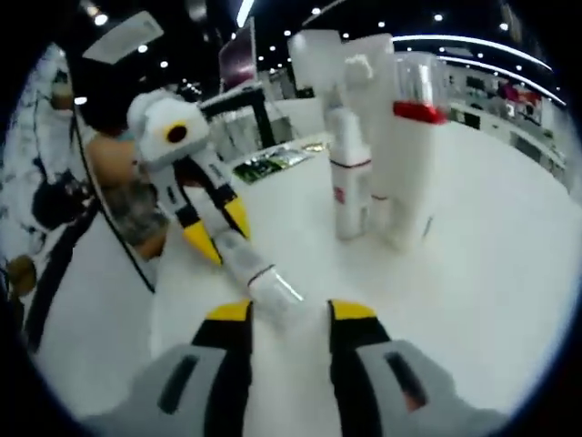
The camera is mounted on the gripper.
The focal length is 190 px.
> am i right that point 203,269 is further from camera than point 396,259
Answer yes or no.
Yes.
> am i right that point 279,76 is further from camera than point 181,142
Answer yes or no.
Yes.
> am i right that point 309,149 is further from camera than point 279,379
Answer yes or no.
Yes.
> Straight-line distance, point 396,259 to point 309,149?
0.335 m.
